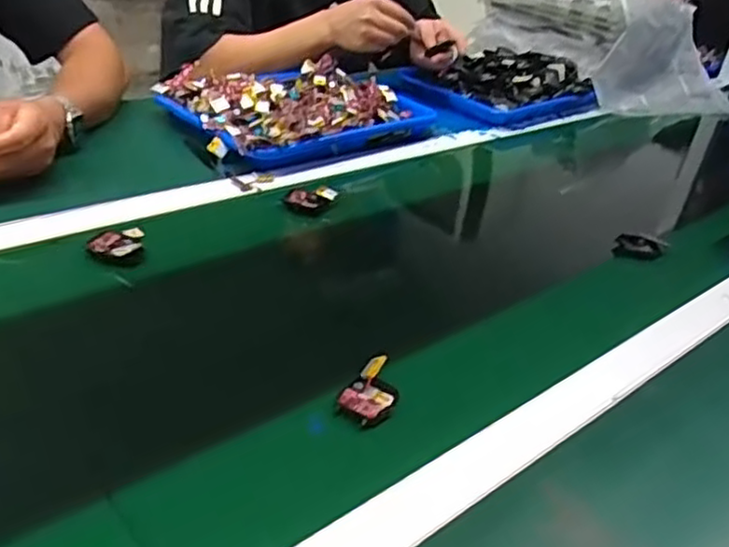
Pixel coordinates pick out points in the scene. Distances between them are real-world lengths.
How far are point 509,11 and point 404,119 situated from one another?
52.0 centimetres

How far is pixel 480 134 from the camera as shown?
104.5 centimetres

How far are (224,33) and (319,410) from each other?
761mm

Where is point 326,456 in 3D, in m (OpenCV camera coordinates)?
(-0.027, 0.129, 0.493)

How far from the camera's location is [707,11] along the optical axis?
1.704 meters

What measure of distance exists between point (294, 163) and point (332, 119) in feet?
0.456

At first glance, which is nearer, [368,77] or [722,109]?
[368,77]

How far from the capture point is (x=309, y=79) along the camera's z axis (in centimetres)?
101.8

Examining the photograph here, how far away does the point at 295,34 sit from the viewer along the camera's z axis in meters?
1.065

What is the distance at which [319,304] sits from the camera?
4.731 ft

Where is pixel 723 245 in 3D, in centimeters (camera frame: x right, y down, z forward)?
(46.6, -3.7, 89.8)

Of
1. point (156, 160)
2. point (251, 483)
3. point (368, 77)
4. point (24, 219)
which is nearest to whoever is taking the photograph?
point (251, 483)

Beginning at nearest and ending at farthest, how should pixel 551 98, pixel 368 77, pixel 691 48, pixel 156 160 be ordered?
pixel 156 160, pixel 368 77, pixel 551 98, pixel 691 48

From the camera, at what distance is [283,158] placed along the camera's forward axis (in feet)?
2.705

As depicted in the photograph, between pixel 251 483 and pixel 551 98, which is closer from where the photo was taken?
pixel 251 483

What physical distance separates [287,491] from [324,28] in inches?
30.12

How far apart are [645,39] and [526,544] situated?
1064 mm

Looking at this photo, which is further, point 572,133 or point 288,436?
point 572,133

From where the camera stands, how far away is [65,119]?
30.90 inches

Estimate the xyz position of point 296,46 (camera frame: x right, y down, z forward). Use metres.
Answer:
(-0.104, -0.346, 1.071)

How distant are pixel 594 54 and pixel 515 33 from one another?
17.8cm

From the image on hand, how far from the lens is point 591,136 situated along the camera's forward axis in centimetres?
126.0

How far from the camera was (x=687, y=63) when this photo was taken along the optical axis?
135.3cm
